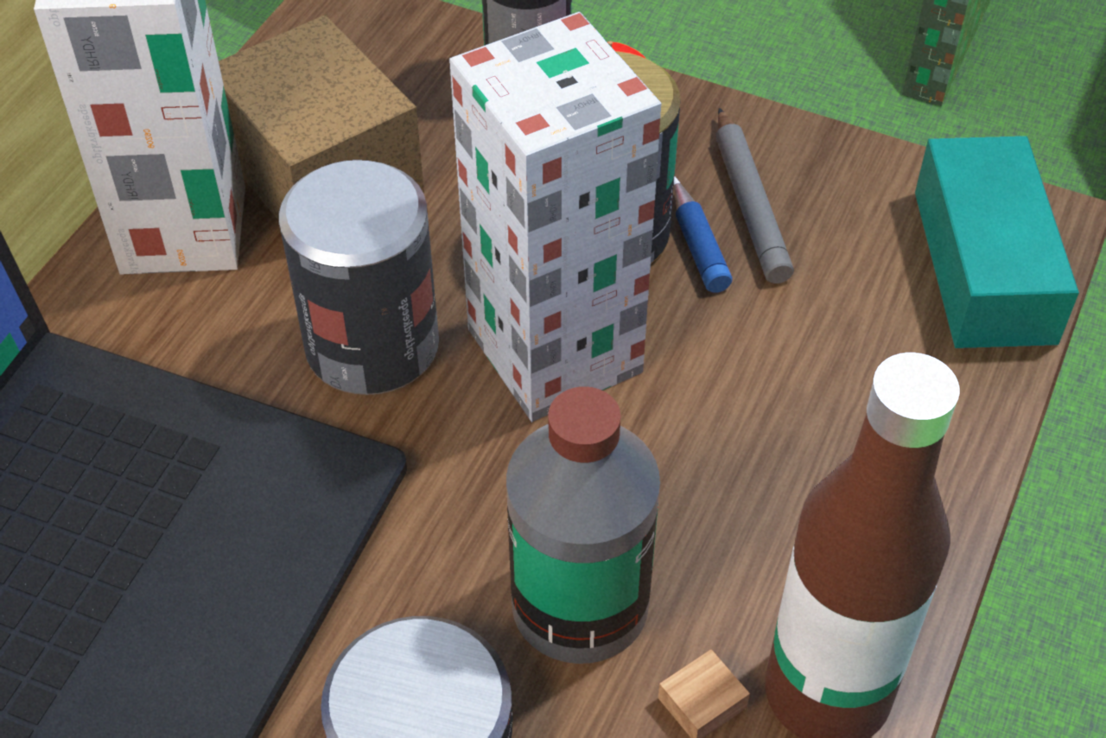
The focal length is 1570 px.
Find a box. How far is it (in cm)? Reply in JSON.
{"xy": [556, 207], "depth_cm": 72.0}
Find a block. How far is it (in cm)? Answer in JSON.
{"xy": [994, 243], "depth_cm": 85.6}
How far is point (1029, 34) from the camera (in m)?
2.490
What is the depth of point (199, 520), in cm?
78.5
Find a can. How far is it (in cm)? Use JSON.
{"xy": [361, 275], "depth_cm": 77.0}
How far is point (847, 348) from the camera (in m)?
0.869
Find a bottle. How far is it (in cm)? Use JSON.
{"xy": [866, 562], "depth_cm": 60.7}
